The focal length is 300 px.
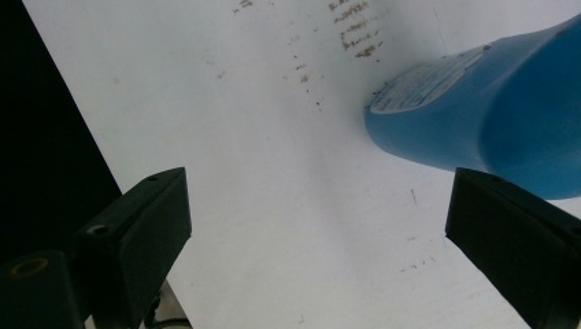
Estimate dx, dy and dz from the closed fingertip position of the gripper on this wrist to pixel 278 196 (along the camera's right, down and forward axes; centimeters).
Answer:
(-1.9, 2.2, 15.0)

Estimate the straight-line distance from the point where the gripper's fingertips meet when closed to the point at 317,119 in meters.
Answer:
0.145

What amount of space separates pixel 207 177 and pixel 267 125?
6.9cm

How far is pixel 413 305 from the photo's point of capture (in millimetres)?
282

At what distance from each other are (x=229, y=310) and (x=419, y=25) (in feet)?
0.990

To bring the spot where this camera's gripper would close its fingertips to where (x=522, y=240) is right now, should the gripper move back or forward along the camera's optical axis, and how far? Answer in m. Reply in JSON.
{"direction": "back", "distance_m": 0.044}

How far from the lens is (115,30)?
0.777 ft

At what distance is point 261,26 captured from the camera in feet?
0.776

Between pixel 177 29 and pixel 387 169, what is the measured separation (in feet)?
0.683

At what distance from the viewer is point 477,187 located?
0.274 feet

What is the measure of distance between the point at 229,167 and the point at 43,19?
18.7cm

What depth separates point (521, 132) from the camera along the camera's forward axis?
9.9 cm

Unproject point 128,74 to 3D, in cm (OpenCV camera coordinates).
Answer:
(-13.3, -7.3, 24.3)

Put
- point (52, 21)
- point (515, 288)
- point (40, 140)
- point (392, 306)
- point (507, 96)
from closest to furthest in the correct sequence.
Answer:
point (515, 288)
point (507, 96)
point (52, 21)
point (392, 306)
point (40, 140)

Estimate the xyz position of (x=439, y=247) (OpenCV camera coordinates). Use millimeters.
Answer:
(137, 76, 271)

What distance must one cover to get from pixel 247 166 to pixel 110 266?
19.7cm

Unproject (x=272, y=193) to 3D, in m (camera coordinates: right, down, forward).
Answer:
(-0.016, 0.026, 0.262)

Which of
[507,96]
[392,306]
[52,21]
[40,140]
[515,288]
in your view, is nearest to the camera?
[515,288]

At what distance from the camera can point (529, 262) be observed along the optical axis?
67 millimetres

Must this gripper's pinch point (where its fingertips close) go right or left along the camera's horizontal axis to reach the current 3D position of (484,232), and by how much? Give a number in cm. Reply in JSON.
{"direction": "right", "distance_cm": 4.5}

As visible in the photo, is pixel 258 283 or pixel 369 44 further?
pixel 258 283

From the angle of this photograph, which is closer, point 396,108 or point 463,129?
point 463,129

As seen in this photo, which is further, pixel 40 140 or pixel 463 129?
pixel 40 140

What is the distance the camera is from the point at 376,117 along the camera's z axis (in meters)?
0.215

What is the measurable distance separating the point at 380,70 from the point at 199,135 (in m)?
0.159

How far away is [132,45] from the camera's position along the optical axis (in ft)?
0.784

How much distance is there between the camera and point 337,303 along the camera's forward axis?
281 mm
